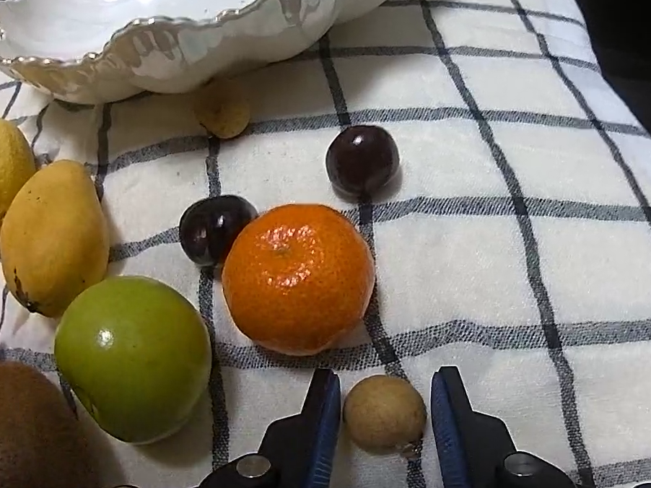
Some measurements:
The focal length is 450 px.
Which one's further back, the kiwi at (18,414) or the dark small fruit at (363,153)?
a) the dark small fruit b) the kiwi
a) the dark small fruit

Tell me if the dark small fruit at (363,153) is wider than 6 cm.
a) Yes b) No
b) No

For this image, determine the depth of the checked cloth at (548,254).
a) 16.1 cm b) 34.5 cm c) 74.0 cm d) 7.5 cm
a) 16.1 cm

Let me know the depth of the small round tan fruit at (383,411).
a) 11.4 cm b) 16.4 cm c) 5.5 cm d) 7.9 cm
a) 11.4 cm

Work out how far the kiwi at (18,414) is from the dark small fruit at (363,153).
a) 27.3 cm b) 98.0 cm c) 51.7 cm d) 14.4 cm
d) 14.4 cm

